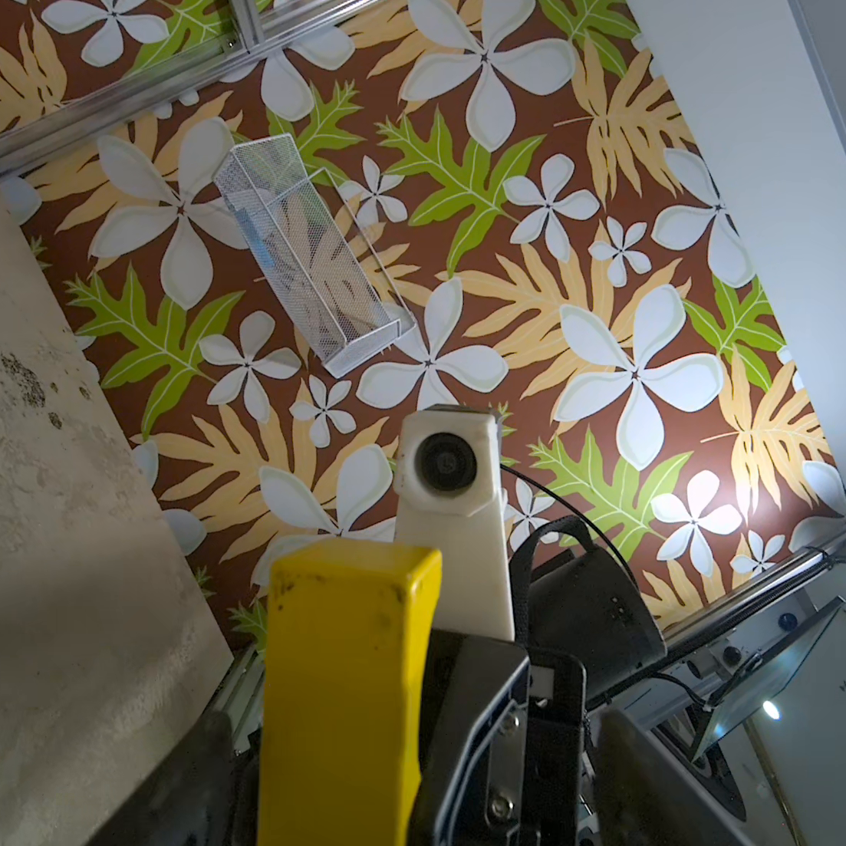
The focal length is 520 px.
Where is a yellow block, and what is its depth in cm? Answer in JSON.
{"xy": [353, 594], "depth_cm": 9.3}
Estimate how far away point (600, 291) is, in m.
0.793
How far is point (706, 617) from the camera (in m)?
0.749
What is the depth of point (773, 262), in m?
0.822
